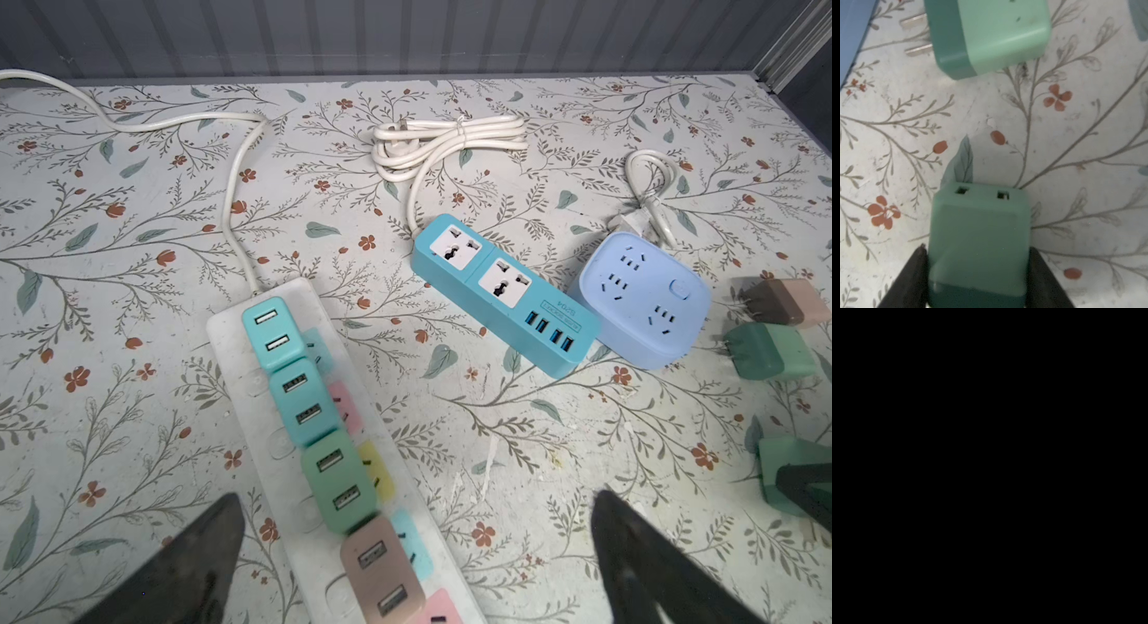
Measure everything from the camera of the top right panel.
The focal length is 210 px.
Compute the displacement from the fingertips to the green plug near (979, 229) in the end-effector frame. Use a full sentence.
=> In gripper coordinates, the offset from the fingertips to the green plug near (979, 229) is 0.002 m to the right, 0.021 m up and 0.003 m back.
